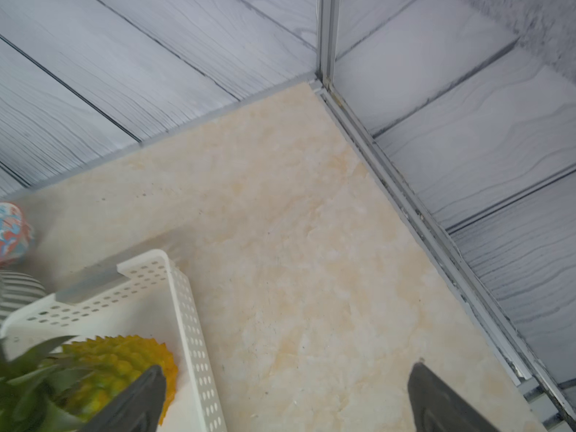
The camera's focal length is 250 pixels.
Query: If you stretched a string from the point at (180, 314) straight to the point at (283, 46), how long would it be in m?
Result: That's roughly 0.485 m.
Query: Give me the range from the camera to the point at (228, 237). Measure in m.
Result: I'd say 0.403 m.
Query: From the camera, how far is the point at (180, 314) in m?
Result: Looks like 0.288 m.
